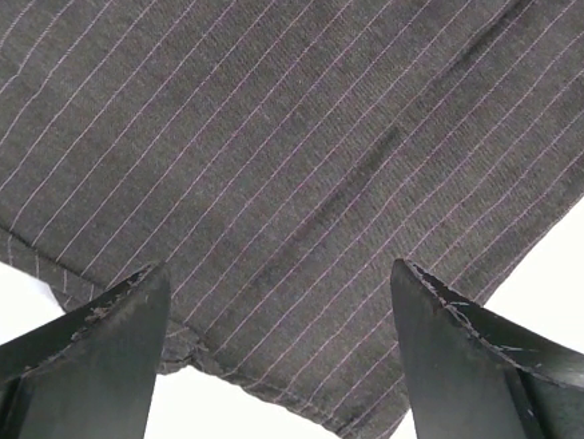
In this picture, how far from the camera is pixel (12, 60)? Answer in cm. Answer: About 20.8 cm
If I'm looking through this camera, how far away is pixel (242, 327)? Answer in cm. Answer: About 23.8 cm
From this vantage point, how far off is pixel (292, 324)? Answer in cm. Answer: About 23.8 cm
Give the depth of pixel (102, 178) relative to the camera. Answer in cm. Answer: About 21.8 cm
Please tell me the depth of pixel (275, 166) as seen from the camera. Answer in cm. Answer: About 22.3 cm
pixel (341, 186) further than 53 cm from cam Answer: No
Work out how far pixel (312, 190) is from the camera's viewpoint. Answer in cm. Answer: About 22.5 cm
